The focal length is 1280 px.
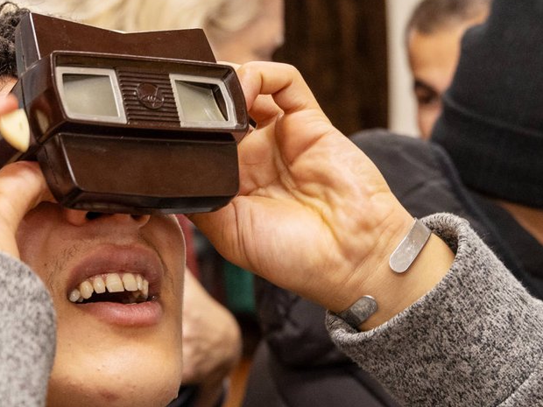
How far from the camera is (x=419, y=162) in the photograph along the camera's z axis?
152 centimetres

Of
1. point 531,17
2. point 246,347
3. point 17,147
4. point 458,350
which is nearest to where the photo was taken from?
point 17,147

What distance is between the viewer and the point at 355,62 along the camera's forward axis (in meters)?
4.79

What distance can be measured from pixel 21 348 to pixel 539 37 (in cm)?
101

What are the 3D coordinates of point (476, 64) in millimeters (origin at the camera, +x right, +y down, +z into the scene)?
(253, -172, 1603)

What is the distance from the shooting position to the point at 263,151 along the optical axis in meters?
1.11

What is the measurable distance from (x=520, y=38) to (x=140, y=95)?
86cm

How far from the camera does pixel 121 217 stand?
2.99ft

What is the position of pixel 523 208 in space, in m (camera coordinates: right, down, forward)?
(0.31, 0.01, 1.62)

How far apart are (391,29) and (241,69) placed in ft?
13.0

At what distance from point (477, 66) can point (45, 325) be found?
0.98 meters

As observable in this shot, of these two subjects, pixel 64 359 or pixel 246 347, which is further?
pixel 246 347

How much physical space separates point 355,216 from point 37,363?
402mm

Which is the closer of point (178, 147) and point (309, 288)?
point (178, 147)

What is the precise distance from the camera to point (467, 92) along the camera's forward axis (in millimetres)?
1612

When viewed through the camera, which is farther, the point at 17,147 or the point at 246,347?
the point at 246,347

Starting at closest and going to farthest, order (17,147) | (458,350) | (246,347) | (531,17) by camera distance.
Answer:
(17,147)
(458,350)
(531,17)
(246,347)

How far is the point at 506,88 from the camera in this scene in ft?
5.15

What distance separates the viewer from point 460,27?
2.11m

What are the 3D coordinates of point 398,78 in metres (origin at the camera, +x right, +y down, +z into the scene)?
(0.48, -0.48, 4.91)

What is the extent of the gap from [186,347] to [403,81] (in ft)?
11.1

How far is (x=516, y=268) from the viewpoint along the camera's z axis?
4.79 feet

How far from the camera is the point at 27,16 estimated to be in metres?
0.82
